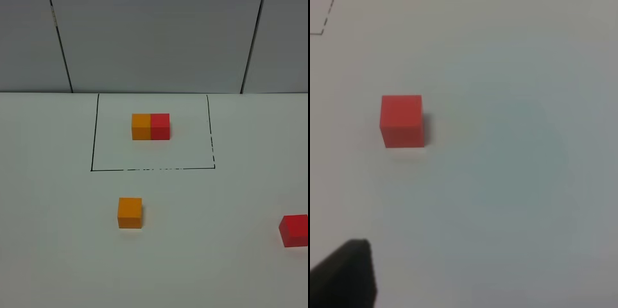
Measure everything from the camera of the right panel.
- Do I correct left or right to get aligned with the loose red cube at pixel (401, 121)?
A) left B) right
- A)
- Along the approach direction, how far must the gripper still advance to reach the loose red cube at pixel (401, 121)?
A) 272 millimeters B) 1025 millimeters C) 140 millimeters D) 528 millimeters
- A)
